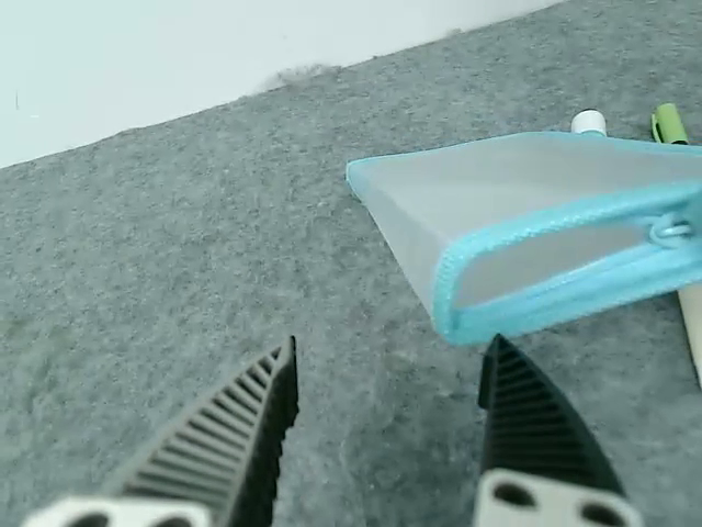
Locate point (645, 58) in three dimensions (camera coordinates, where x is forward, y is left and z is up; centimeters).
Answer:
(37.9, -22.6, 15.7)

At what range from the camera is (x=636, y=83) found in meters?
0.359

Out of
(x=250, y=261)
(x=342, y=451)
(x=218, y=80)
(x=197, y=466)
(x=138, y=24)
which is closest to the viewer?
(x=197, y=466)

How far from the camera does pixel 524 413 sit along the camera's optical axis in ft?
0.300

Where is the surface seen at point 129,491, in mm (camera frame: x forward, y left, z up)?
(77, 34, -35)

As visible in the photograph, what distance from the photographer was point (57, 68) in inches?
15.52

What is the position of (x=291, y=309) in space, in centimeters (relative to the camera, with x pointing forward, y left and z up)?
(27.7, 3.2, -2.5)

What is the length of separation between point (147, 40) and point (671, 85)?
396 mm

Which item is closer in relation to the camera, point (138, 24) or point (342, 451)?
point (342, 451)

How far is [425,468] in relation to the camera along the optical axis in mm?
208

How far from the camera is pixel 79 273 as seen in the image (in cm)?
32.9

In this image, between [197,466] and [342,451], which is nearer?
[197,466]

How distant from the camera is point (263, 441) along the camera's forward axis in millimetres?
91

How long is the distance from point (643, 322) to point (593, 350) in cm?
2.9

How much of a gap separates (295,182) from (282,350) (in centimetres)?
25.2

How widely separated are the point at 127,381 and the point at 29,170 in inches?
10.52

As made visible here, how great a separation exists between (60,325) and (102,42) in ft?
0.753

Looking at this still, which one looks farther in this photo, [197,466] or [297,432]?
[297,432]

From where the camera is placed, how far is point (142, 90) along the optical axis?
42.3 centimetres

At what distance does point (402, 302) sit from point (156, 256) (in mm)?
169

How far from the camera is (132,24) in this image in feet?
1.267

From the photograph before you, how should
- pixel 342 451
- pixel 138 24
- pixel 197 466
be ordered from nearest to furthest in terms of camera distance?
pixel 197 466
pixel 342 451
pixel 138 24

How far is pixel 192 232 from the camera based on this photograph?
0.336 meters
